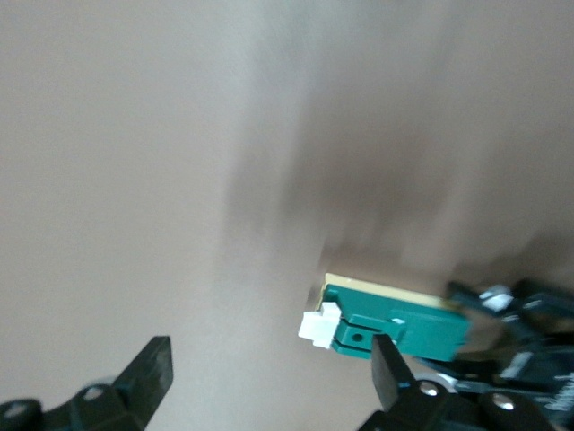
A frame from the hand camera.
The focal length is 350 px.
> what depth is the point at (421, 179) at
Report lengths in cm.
about 25.8 cm
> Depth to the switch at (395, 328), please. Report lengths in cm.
about 27.5 cm
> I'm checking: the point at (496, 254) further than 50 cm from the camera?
nope
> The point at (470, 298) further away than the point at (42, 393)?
nope
